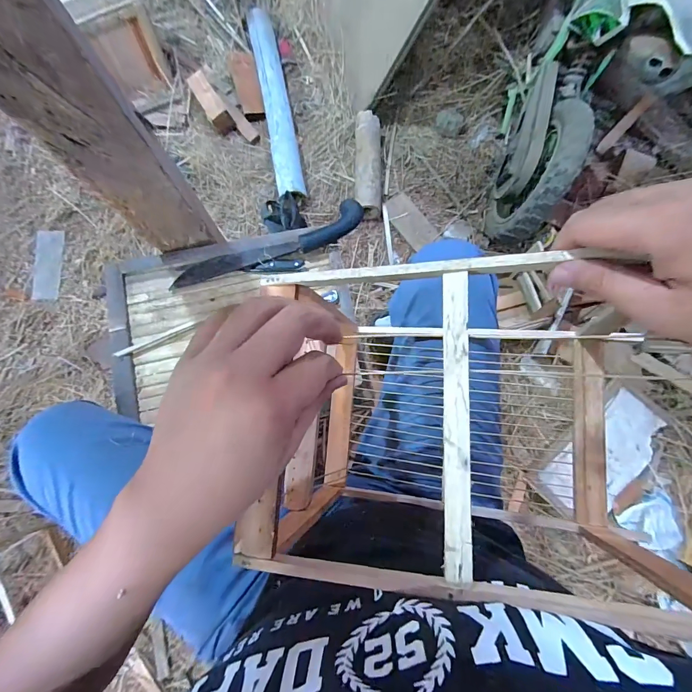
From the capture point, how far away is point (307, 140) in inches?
45.01

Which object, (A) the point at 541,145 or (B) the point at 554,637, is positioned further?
(A) the point at 541,145

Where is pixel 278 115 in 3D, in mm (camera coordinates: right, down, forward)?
(-202, -688, 1078)

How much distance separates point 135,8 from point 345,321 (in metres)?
1.190

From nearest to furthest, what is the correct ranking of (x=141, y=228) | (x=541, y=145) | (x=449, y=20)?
(x=141, y=228), (x=541, y=145), (x=449, y=20)

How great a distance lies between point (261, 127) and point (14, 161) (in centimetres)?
79.2

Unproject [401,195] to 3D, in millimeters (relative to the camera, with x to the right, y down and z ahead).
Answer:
(171, -462, 1111)

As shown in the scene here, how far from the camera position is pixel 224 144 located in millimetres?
1132

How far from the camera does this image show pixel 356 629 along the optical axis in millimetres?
203

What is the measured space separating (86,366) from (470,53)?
1418 millimetres

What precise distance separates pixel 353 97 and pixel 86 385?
45.41 inches

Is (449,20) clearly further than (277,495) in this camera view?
Yes

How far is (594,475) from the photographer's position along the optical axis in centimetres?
38.2

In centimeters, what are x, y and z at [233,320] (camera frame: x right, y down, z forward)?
(-6.6, -1.5, 21.2)

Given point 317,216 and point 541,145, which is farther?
point 317,216

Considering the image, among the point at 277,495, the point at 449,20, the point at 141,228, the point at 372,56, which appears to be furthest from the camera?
the point at 372,56

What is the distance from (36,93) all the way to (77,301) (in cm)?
77.9

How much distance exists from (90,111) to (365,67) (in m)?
1.033

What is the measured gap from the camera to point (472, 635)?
176 mm

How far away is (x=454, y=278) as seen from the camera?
0.247 metres

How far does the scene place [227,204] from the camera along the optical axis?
3.586ft

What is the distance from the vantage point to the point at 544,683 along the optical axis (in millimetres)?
154

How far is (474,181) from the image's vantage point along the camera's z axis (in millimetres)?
1122
